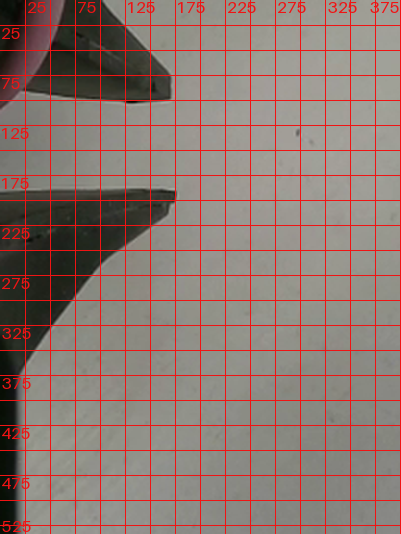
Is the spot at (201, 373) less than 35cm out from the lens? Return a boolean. True
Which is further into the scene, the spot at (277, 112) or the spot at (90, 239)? spot at (277, 112)
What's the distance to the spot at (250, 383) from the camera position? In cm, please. 22.5
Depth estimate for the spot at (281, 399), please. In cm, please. 22.6
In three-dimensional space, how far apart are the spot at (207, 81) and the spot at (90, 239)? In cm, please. 14.3
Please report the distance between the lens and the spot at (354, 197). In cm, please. 24.2
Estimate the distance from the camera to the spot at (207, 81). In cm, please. 23.5
